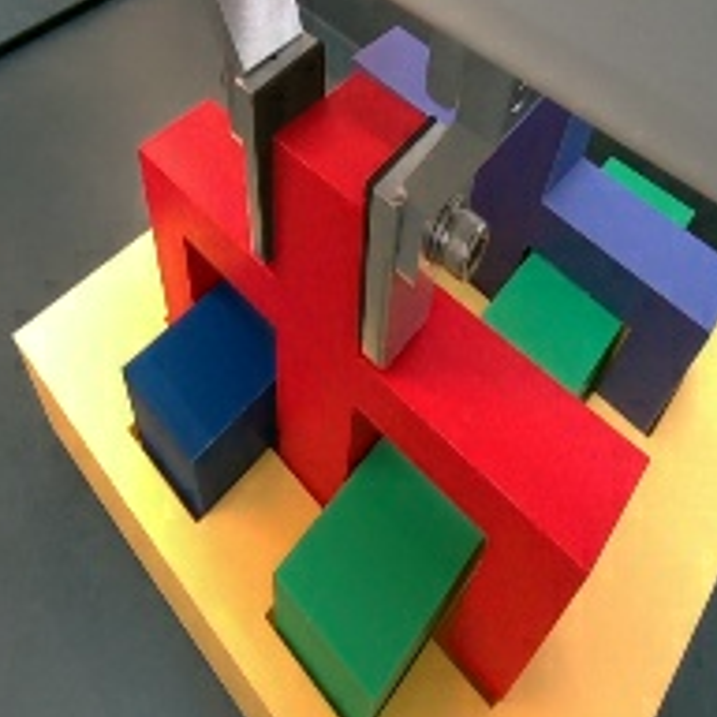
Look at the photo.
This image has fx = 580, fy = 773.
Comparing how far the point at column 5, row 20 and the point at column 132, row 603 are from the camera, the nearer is the point at column 132, row 603.
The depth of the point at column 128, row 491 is 191 mm.
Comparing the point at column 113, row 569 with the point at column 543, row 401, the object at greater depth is the point at column 113, row 569.
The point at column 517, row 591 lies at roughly 142 mm from the camera.
